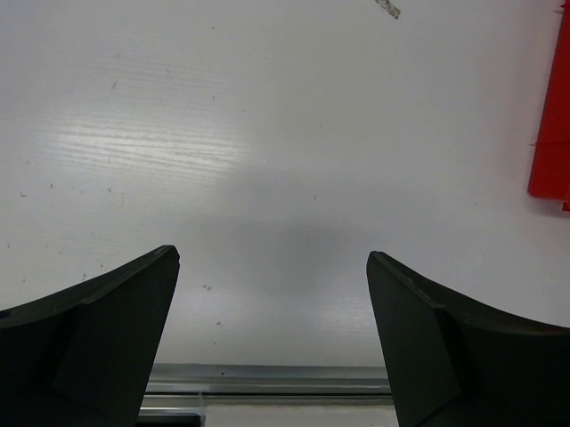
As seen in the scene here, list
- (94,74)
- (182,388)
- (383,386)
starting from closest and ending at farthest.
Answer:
(94,74)
(182,388)
(383,386)

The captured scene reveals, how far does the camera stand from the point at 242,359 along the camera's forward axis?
0.37m

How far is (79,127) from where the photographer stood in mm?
319

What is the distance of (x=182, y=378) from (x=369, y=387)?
207 millimetres

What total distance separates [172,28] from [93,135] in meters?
0.12

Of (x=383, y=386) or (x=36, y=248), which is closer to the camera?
(x=36, y=248)

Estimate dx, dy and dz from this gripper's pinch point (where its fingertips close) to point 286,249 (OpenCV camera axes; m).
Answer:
(0.007, 0.017, 0.212)

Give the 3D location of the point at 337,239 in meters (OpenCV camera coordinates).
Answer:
(0.056, 0.024, 0.368)

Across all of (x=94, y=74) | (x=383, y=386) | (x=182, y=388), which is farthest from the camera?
(x=383, y=386)

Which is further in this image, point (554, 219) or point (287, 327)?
point (554, 219)

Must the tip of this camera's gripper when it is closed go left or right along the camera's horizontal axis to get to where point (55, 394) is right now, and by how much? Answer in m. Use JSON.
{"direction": "left", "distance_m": 0.042}

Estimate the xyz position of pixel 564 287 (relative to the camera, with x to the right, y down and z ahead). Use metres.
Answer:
(0.338, 0.086, 0.418)

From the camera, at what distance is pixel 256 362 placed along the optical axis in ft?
1.22

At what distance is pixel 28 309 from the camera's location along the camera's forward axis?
8.0 centimetres

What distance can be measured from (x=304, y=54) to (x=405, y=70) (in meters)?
0.11

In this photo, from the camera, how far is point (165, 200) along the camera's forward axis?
0.34 meters

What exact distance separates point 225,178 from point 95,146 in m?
0.12

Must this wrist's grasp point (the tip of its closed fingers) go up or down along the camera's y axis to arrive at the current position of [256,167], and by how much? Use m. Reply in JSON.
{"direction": "up", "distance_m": 0.065}

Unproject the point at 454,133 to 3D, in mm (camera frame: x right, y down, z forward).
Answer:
(183, -89, 374)

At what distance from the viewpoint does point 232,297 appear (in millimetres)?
359

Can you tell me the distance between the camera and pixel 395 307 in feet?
0.36

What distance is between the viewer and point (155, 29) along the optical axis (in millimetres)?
319

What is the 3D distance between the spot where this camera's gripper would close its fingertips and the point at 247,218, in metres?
0.20

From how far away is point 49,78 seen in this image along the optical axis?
0.31 m

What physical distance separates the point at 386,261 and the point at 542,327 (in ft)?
0.19

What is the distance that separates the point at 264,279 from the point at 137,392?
251 mm

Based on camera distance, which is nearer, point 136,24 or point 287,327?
point 136,24
